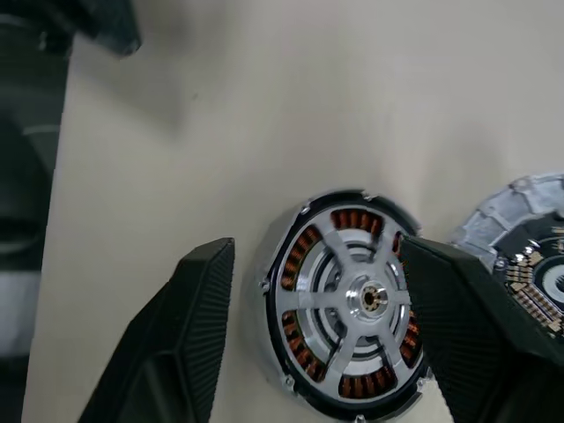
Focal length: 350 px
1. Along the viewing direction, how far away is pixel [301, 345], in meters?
Pixel [301, 345] sits about 0.132 meters away.
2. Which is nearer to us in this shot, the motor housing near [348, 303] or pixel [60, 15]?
Going with pixel [60, 15].
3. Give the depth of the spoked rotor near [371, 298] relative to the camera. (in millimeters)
Roughly 150 millimeters.
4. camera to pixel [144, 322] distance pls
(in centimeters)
Somewhere near 6.4 centimeters.
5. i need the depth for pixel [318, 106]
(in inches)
Somewhere near 7.5 inches.
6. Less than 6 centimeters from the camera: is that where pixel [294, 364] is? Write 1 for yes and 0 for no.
0
